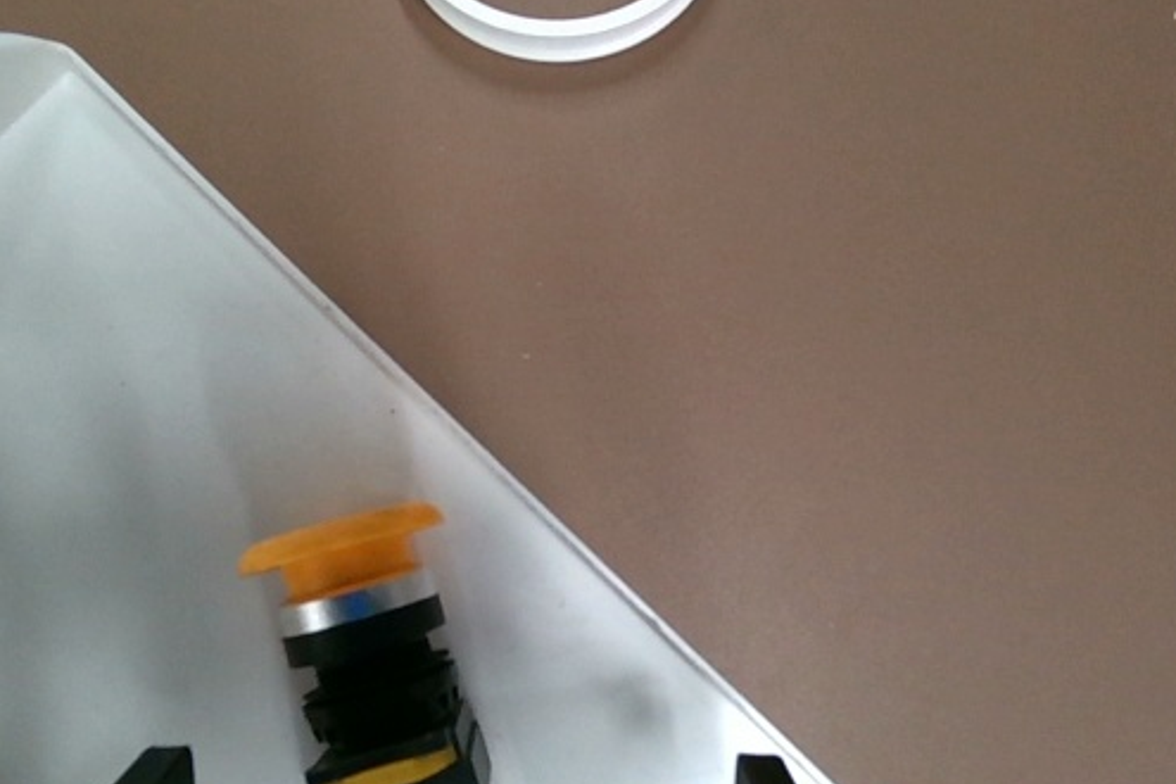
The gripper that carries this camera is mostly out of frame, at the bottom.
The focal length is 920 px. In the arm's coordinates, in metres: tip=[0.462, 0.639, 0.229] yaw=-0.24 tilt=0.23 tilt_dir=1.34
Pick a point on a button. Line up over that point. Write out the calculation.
Button: pixel (381, 747)
Spot straight below the gripper: (472, 775)
Offset right in the image ≈ -0.014 m
Offset up in the image ≈ 0.008 m
Image right, in the arm's axes = (cos(yaw), sin(yaw)) = (cos(-0.24), sin(-0.24)) = (0.971, -0.238)
Image up, in the arm's axes = (-sin(yaw), cos(yaw)) = (0.238, 0.971)
Move = offset right · image right + offset up · image up = -0.014 · (0.971, -0.238) + 0.008 · (0.238, 0.971) = (-0.012, 0.011) m
Goal = tip + move = (0.462, 0.639) + (-0.012, 0.011) = (0.450, 0.650) m
Length of the move = √((-0.012)² + 0.011²) = 0.016 m
Lined up before moving (within 0.02 m)? 0.016 < 0.02, so yes
